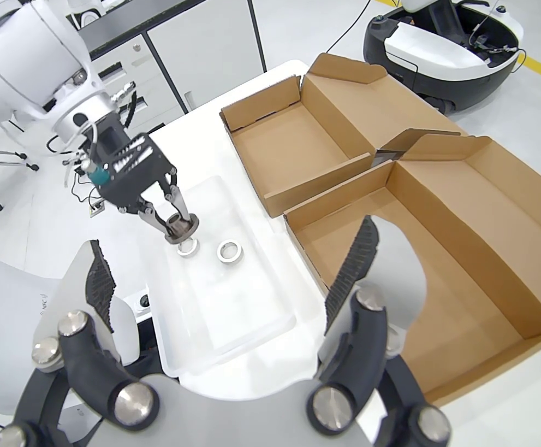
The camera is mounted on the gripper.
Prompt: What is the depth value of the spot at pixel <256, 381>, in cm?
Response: 39.7 centimeters

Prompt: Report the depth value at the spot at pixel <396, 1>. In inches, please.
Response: 87.8 inches

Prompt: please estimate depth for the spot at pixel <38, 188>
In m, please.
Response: 2.001 meters

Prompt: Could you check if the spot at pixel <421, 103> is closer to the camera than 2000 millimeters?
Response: yes

